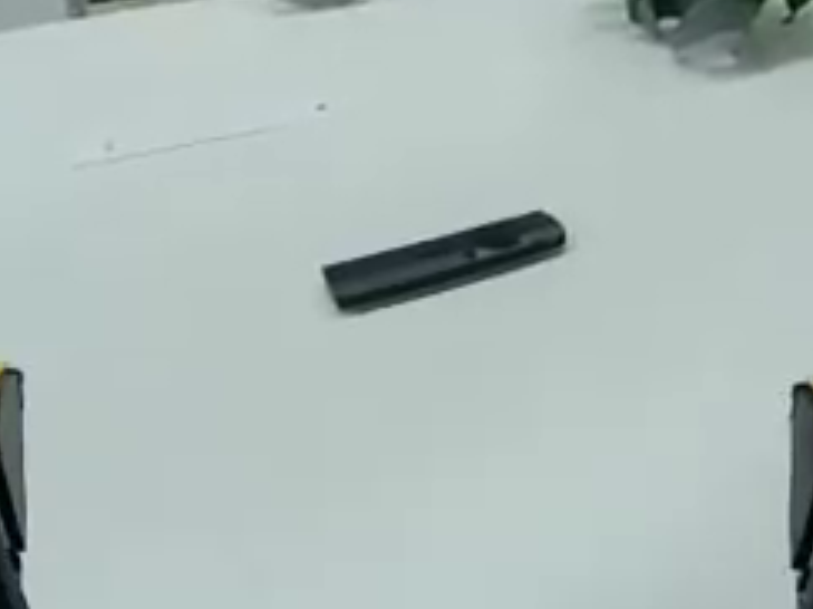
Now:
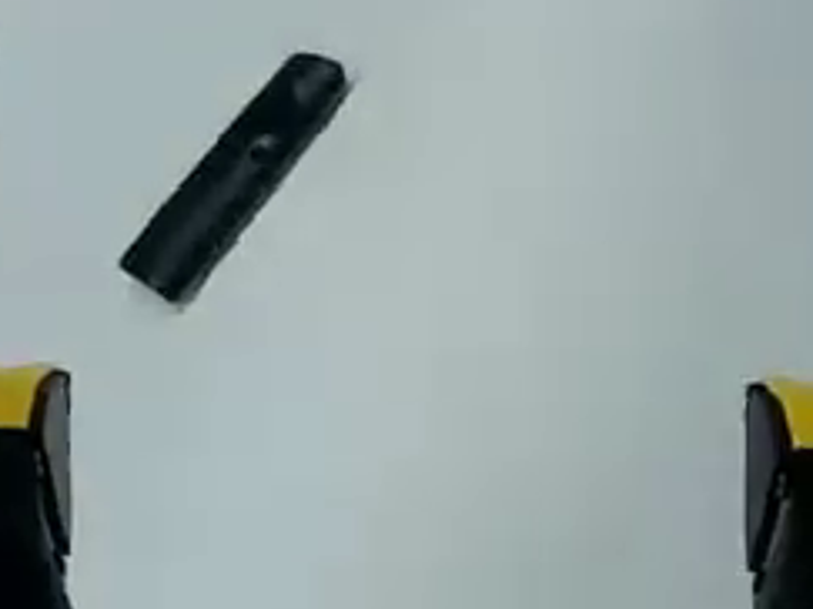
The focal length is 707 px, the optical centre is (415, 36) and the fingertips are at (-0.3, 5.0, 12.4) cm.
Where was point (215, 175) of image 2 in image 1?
[431, 253]
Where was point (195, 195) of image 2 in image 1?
[409, 258]
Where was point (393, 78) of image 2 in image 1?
[603, 257]
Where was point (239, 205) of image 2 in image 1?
[439, 278]
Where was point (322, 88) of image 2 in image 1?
[544, 243]
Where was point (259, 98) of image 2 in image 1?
[494, 225]
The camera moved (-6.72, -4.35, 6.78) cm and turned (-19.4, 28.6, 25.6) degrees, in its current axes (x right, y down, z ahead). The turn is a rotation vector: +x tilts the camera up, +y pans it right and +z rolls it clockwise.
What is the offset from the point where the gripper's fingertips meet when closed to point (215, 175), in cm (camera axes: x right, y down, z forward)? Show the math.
In image 1: (431, 253)
Lens distortion: small
Corrected for the turn = (431, 253) rotated by (19.4, -28.6, -25.6) degrees = (115, 72)
Shift in y = 72 - 175 = -103 px
Pixels from centre = 72 - 36 = 36 px
Depth = (focal length · move down - pixels from centre · move ahead) / shift = (707 · (-4.35) - 36 · 6.78) / (-103) = (-3075.45 - 244.08) / (-103) = -3319.53 / (-103) = 32.2 cm
Right of the camera ≈ -9.5 cm
Down from the camera ≈ 6.6 cm
Offset = (right, down, depth) - fingertips = (-9.5, 6.6, 32.2) - (-0.3, 5.0, 12.4) = (-9.2, 1.6, 19.8) cm
Would closing now pinch that exact spot? no
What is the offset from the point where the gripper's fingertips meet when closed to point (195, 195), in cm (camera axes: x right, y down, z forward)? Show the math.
In image 1: (409, 258)
Lens distortion: small
Corrected for the turn = (409, 258) rotated by (19.4, -28.6, -25.6) degrees = (96, 88)
Shift in y = 88 - 195 = -107 px
Pixels from centre = 88 - 36 = 52 px
Depth = (focal length · move down - pixels from centre · move ahead) / shift = (707 · (-4.35) - 52 · 6.78) / (-107) = (-3075.45 - 352.56) / (-107) = -3428.01 / (-107) = 32.0 cm
Right of the camera ≈ -10.5 cm
Down from the camera ≈ 7.6 cm
Offset = (right, down, depth) - fingertips = (-10.5, 7.6, 32.0) - (-0.3, 5.0, 12.4) = (-10.2, 2.6, 19.6) cm
Would closing now pinch that exact spot? no
